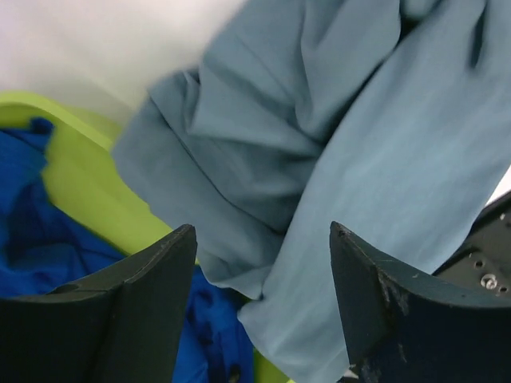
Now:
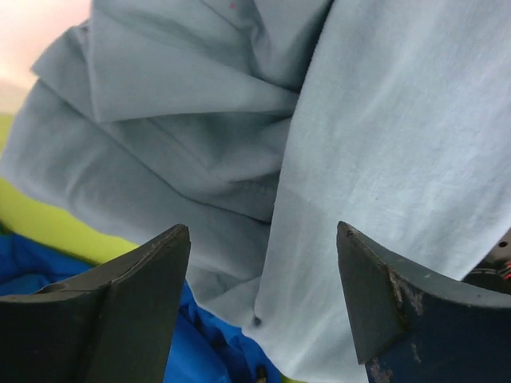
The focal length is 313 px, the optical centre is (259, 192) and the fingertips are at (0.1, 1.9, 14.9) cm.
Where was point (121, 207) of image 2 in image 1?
[182, 196]
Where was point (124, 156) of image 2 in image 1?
[191, 163]
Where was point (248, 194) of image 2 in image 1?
[271, 208]
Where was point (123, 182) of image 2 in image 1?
[186, 180]
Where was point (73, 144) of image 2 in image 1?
[161, 145]
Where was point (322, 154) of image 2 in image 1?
[335, 186]
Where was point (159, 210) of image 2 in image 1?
[205, 205]
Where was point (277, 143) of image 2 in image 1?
[300, 175]
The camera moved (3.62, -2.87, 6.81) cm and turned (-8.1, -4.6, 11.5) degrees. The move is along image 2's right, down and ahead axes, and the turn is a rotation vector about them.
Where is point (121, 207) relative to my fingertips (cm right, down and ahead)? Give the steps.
Same point in image 1: (182, 196)
Lens distortion: small
Corrected for the turn = (182, 196) rotated by (8.1, 4.6, -11.5) degrees = (206, 165)
Shift in x = 206 - 121 = 85 px
Pixels from centre = 206 - 259 = -53 px
Depth = (focal length * move right - pixels from centre * move ahead) / shift = (313 * 3.62 - (-53) * 6.81) / 85 = (1133.06 - (-360.93)) / 85 = 1493.99 / 85 = 17.6 cm
Right of the camera = (x - centre x) * depth / focal length = (121 - 259) * 17.6 / 313 = -7.8 cm
Down from the camera = (y - centre y) * depth / focal length = (207 - 192) * 17.6 / 313 = 0.8 cm
Offset = (right, down, depth) - fingertips = (-7.8, 0.8, 17.6) - (0.1, 1.9, 14.9) = (-7.9, -1.1, 2.7) cm
Would the fingertips close on that exact spot? no
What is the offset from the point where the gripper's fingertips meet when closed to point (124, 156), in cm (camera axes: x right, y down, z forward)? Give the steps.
Same point in image 1: (191, 163)
Lens distortion: small
Corrected for the turn = (191, 163) rotated by (8.1, 4.6, -11.5) degrees = (207, 130)
Shift in x = 207 - 124 = 83 px
Pixels from centre = 207 - 259 = -52 px
Depth = (focal length * move right - pixels from centre * move ahead) / shift = (313 * 3.62 - (-52) * 6.81) / 83 = (1133.06 - (-354.12)) / 83 = 1487.18 / 83 = 17.9 cm
Right of the camera = (x - centre x) * depth / focal length = (124 - 259) * 17.9 / 313 = -7.7 cm
Down from the camera = (y - centre y) * depth / focal length = (156 - 192) * 17.9 / 313 = -2.1 cm
Offset = (right, down, depth) - fingertips = (-7.7, -2.1, 17.9) - (0.1, 1.9, 14.9) = (-7.8, -4.0, 3.0) cm
Would the fingertips close on that exact spot? no
